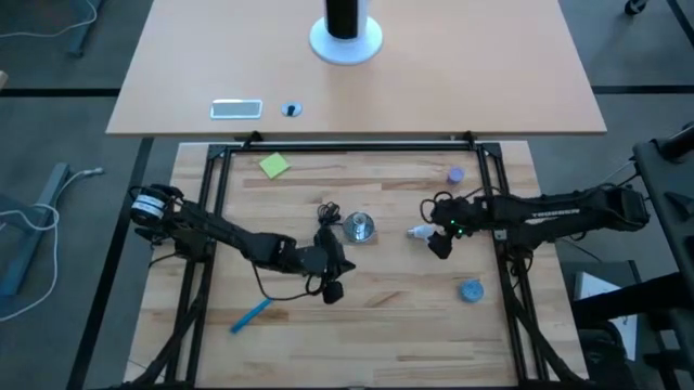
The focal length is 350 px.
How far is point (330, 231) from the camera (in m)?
0.898
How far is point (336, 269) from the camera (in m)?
0.852
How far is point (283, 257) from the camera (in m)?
0.762
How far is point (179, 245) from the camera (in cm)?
88.3
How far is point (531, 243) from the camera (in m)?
0.880
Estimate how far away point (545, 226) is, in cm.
85.3
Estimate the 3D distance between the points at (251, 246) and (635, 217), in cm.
78.7
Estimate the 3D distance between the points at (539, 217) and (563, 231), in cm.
10.6
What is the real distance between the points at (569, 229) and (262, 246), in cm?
70.3
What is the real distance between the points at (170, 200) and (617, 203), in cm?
93.1
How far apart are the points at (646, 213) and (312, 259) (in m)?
0.683
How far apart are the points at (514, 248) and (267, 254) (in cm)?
63.5
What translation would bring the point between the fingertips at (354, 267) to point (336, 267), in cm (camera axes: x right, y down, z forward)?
-4.4, -1.3, -6.1
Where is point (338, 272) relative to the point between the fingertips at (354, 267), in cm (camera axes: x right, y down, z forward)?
-3.9, 0.0, -6.6
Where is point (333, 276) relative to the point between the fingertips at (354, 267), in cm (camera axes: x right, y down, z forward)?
-5.2, 1.0, -6.8
